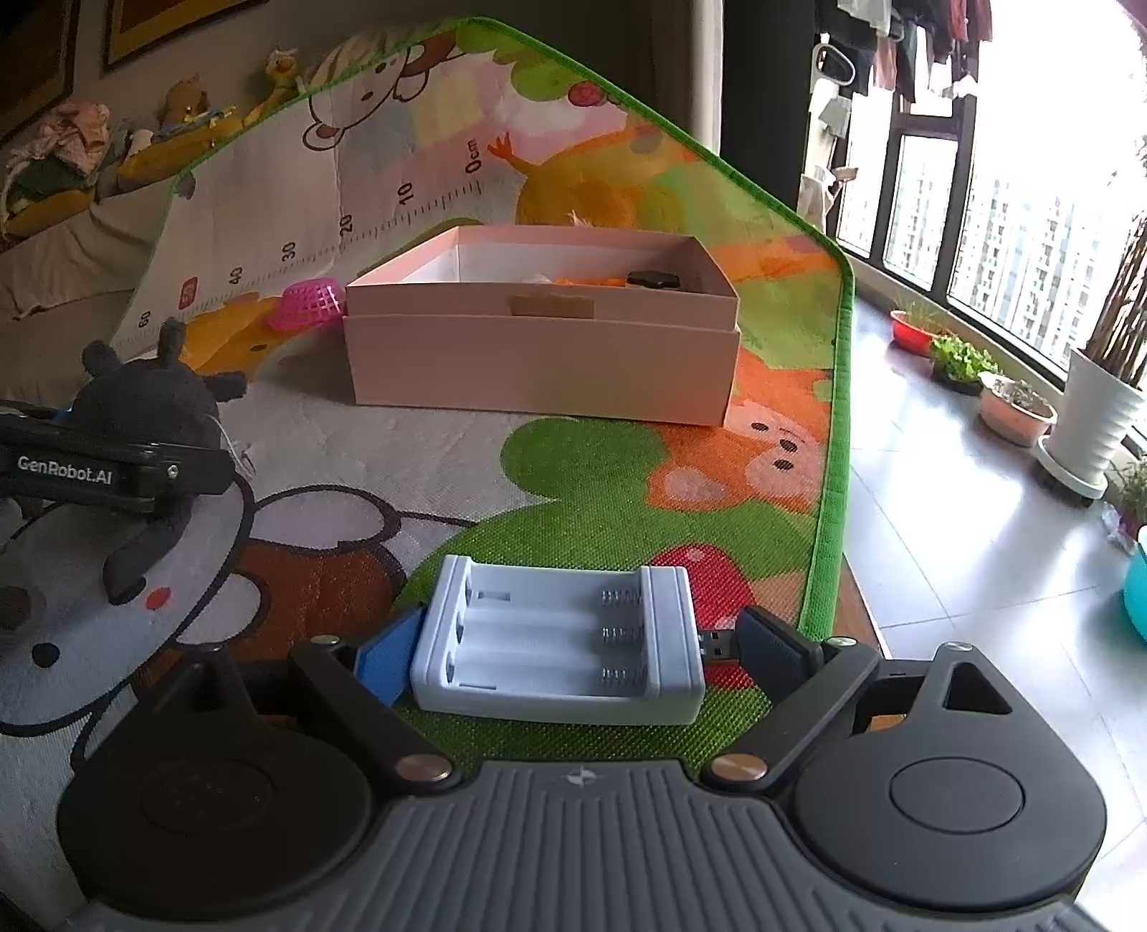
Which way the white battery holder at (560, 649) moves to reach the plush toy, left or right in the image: left.
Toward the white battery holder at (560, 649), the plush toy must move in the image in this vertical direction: down.
